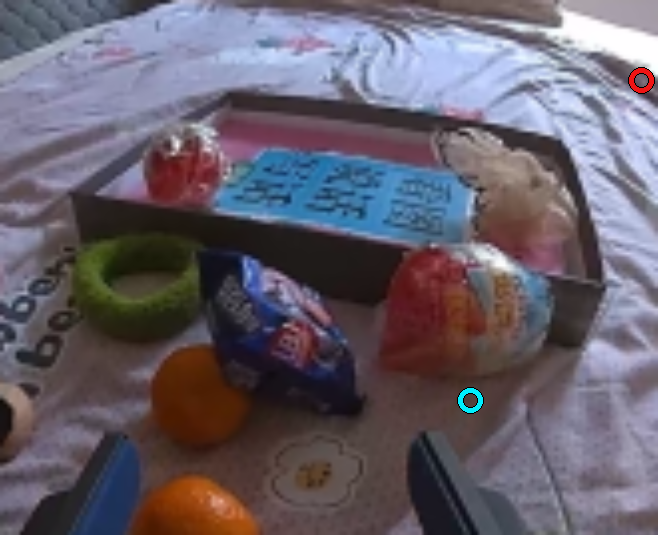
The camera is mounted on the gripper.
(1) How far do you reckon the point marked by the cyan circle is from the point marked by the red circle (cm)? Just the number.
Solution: 69.9
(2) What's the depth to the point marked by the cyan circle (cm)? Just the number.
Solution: 21.2
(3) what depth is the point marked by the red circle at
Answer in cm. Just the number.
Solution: 66.8
